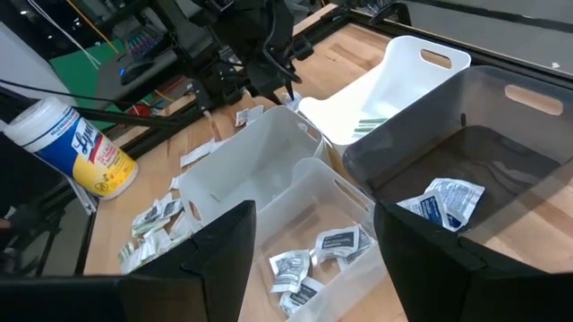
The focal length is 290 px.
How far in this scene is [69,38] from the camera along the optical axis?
2.865m

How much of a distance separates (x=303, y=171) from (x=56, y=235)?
601mm

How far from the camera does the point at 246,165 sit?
46.3 cm

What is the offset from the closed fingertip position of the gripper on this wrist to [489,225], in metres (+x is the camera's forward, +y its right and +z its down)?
(0.139, 0.158, 0.037)

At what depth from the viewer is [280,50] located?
45.0 cm

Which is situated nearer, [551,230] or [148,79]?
[551,230]

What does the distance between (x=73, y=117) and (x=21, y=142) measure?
88mm

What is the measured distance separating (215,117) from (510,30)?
6.223 feet

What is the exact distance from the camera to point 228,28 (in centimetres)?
42.7

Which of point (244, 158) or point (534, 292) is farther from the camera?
point (244, 158)

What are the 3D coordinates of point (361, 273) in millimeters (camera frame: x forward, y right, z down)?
(259, 61, 99)

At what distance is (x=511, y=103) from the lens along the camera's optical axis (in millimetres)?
309

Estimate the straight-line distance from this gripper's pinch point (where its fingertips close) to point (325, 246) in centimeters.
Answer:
23.7

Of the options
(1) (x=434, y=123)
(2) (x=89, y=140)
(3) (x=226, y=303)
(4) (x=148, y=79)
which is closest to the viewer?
(3) (x=226, y=303)

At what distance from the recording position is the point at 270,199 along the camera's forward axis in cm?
43.0

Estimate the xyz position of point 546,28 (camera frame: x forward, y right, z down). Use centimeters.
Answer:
(159.0, 139.4, -73.7)

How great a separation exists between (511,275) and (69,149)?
2.152 ft

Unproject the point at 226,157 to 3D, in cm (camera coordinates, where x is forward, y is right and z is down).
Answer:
(44.2, -10.0, -0.6)

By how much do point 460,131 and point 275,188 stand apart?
26.2cm

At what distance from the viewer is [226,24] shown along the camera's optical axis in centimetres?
42.3

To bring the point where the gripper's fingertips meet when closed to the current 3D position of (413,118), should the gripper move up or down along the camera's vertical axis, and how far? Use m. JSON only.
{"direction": "up", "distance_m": 0.068}

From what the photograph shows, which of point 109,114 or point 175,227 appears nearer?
point 175,227

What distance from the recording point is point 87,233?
0.574m

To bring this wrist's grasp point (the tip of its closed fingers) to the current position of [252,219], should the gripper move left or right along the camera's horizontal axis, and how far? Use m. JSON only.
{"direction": "left", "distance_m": 0.024}

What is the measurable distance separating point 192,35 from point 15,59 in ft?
10.693

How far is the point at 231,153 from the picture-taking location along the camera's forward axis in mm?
441

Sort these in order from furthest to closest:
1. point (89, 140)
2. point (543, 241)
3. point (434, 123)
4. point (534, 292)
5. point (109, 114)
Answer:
point (109, 114), point (89, 140), point (434, 123), point (543, 241), point (534, 292)
